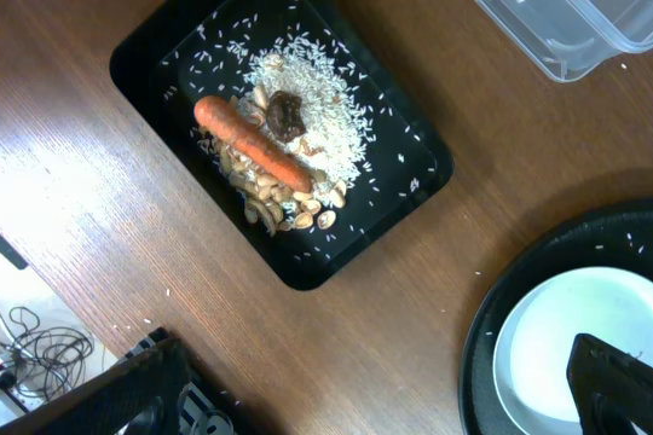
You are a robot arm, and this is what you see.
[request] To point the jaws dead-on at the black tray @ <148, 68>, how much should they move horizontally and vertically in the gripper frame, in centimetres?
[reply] left 22.0, up 3.8
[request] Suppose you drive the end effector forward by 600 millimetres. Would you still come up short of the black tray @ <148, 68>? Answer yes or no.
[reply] no
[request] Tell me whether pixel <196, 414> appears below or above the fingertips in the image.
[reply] below
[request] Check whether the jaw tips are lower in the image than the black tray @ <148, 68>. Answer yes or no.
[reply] yes
